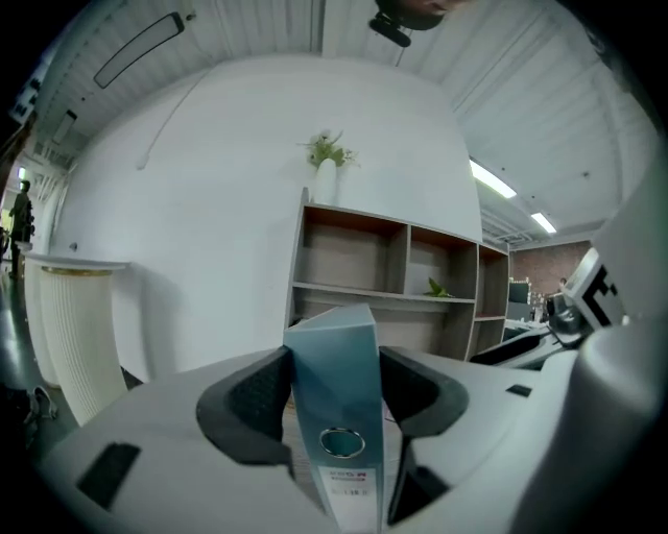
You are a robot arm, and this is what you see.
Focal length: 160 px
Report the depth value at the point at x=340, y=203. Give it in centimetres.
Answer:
55.9 centimetres
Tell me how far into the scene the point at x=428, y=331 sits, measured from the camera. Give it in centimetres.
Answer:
55.4 centimetres
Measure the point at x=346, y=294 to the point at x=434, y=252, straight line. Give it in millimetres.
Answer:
404 millimetres
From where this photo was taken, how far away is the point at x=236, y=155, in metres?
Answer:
0.534 metres
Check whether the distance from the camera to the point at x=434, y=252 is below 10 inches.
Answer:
no
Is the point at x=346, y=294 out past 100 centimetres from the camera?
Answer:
no
